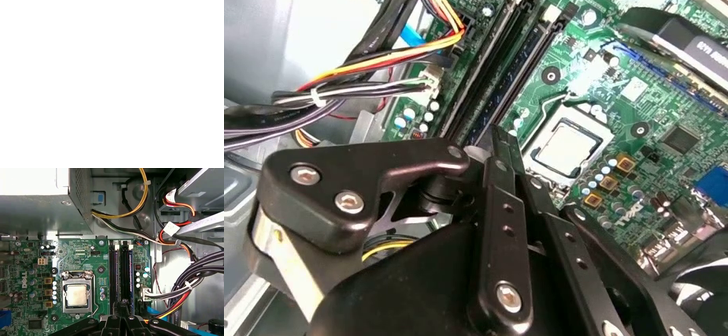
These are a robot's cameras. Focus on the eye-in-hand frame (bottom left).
| distance from camera to the CPU socket at [77, 294] | 21.4 cm |
| greater camera distance (the spot at pixel [209, 220], the spot at pixel [98, 180]) | The spot at pixel [98, 180] |
| sensor-to-spot at pixel [187, 260] distance | 24.4 cm |
| the spot at pixel [129, 257] range from camera | 21.0 cm |
| camera-to-spot at pixel [132, 255] distance | 20.0 cm |
| the spot at pixel [94, 275] distance from viewpoint | 22.1 cm |
| the green motherboard at [78, 255] depth value | 22.2 cm |
| the spot at pixel [49, 313] distance from lens | 21.7 cm |
